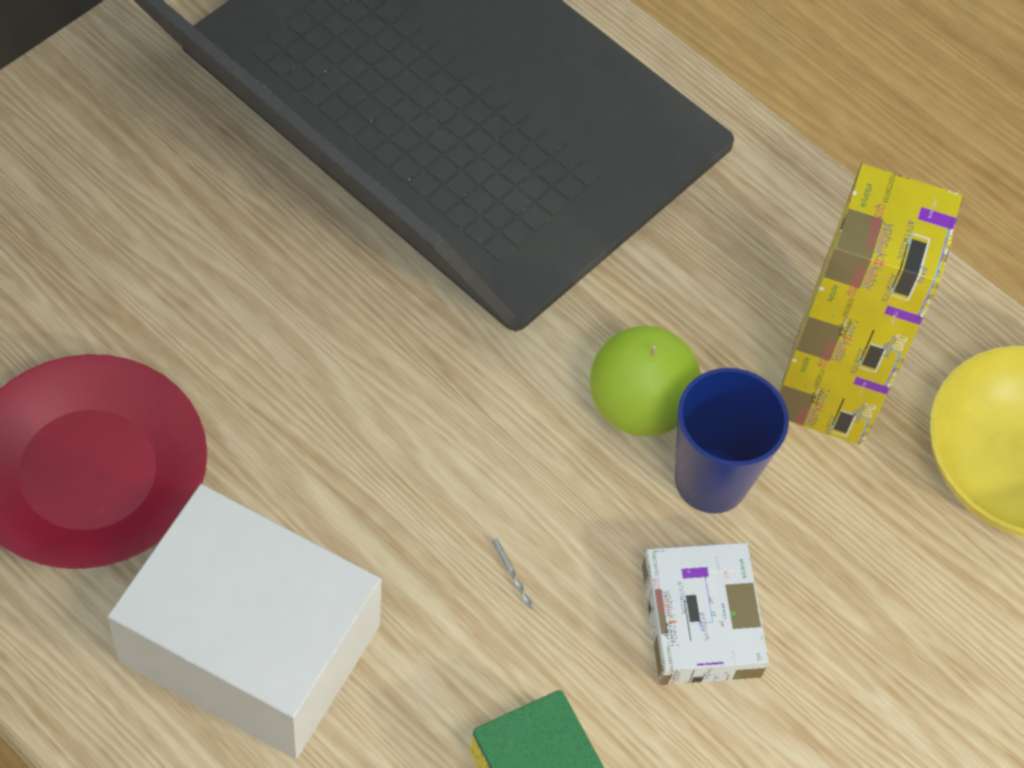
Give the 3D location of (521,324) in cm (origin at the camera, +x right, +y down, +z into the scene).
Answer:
(0.7, -4.2, 140.4)

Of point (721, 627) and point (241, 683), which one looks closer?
point (241, 683)

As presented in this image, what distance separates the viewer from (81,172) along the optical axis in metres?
1.457

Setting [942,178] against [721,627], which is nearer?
[721,627]

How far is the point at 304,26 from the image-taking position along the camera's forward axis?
4.993 ft

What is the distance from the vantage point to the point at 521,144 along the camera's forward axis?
4.858 ft

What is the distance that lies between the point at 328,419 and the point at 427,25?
1.137ft

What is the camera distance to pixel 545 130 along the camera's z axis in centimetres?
149.0

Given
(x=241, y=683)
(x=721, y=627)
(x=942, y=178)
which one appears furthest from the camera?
(x=942, y=178)

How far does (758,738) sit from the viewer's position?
4.187ft

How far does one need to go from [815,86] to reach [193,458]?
1.225 metres

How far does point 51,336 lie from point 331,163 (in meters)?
0.262

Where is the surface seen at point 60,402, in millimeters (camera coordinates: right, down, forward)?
(-306, 13, 1352)

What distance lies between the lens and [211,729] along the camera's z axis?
125.4cm

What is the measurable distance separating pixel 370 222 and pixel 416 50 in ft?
0.508

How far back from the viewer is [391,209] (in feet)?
3.957

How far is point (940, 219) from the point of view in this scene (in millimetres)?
1227
